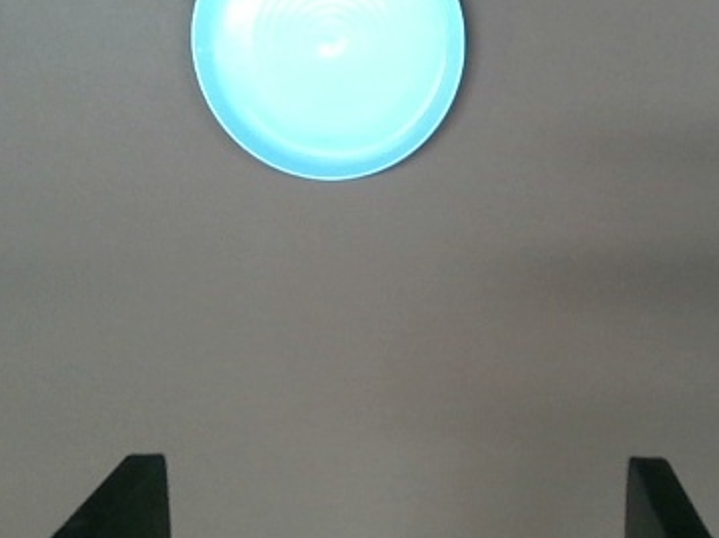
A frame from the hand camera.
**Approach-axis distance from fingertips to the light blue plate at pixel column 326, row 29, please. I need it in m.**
about 0.383 meters

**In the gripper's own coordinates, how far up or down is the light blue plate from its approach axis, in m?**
up 0.151 meters

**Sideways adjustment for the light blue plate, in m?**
left 0.072 meters

